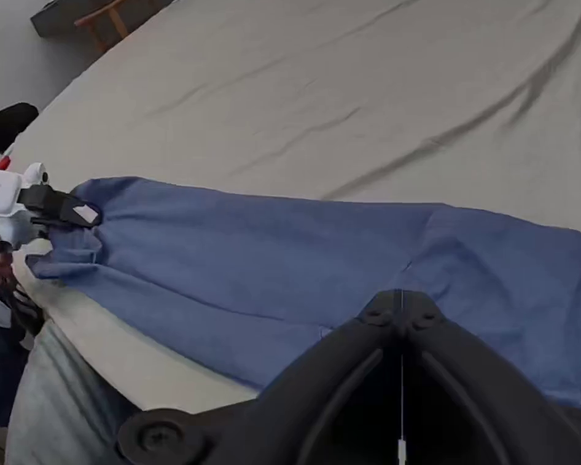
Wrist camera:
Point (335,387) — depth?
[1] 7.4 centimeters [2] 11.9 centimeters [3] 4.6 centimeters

1

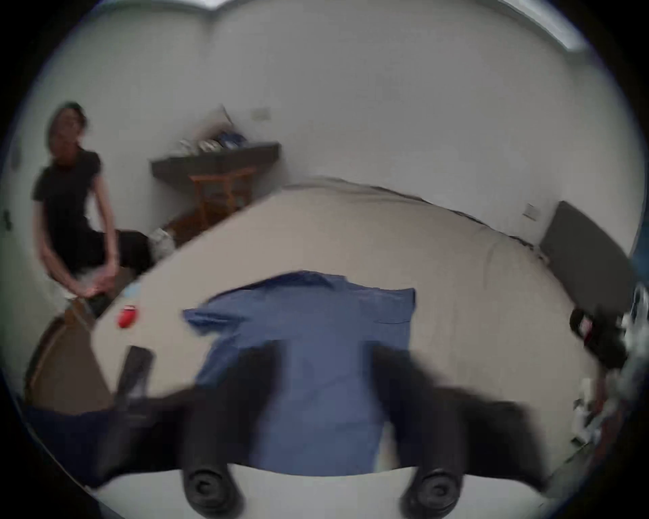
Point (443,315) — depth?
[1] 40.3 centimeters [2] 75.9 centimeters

1

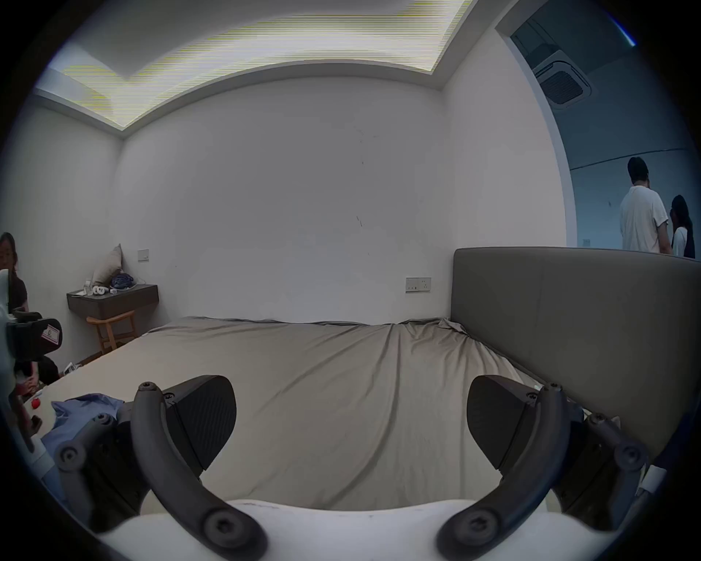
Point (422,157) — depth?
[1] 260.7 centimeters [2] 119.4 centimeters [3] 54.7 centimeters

2

